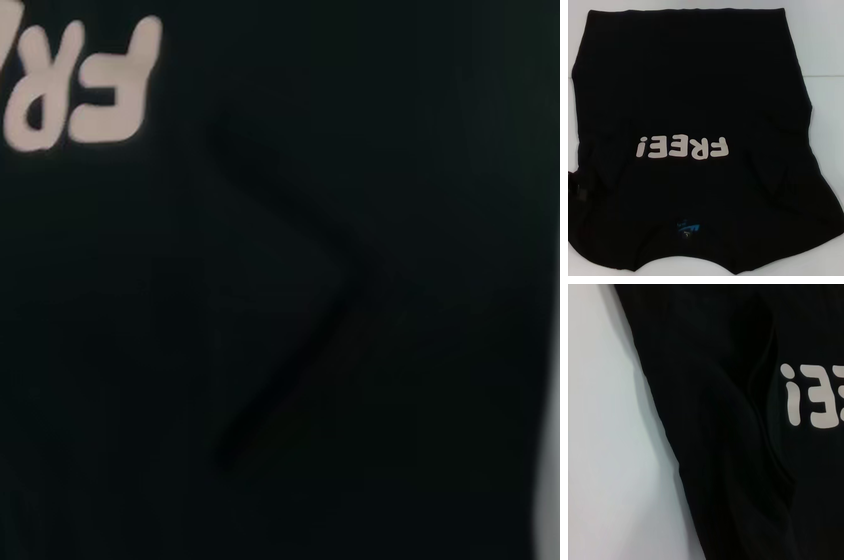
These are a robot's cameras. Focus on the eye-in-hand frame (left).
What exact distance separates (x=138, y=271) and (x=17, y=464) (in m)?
0.076

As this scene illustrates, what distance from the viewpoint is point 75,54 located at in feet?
1.219

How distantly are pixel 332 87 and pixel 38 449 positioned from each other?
152 mm

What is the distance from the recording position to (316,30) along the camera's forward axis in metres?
0.314

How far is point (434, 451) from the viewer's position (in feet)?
0.857

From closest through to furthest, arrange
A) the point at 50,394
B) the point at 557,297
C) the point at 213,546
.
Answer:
the point at 557,297
the point at 213,546
the point at 50,394

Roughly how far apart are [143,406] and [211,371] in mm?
27

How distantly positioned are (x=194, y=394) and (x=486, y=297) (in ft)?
0.314

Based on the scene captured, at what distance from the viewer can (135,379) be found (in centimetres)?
32.1

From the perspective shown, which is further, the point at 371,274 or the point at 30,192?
the point at 30,192

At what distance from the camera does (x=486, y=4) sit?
11.13 inches

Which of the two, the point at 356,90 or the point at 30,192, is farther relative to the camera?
the point at 30,192

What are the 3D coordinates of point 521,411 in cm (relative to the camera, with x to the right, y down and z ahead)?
(6.0, 3.3, 25.1)

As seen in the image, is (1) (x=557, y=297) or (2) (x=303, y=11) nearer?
(1) (x=557, y=297)

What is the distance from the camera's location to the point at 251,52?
1.071 feet

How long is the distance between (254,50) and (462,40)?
2.88 inches

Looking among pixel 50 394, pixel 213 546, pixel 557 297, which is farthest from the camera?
pixel 50 394

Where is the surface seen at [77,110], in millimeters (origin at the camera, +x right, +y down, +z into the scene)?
(-73, -61, 364)

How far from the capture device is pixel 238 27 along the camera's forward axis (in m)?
0.332

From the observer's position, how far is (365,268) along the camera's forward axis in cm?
28.5

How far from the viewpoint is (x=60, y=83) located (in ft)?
1.221

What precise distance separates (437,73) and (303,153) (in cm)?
4.7

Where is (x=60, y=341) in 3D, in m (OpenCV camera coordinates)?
(-0.073, 0.021, 0.342)
